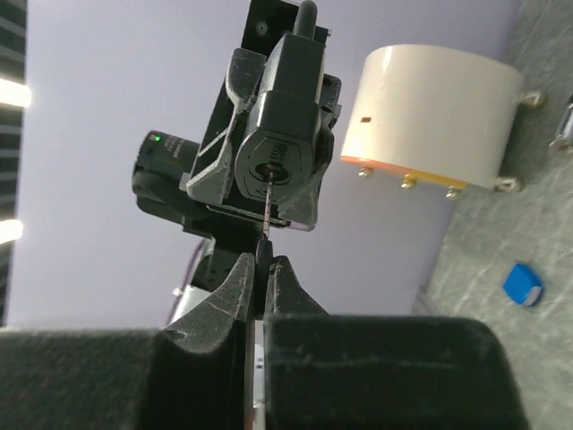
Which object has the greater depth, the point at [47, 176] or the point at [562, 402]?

The point at [47, 176], by depth.

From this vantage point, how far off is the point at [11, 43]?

2279 millimetres.

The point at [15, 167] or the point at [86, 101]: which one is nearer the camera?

I'd say the point at [86, 101].

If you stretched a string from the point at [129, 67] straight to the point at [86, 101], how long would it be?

The distance is about 109 millimetres.

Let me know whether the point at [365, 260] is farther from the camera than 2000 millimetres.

no

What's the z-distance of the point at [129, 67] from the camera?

728 millimetres from the camera.

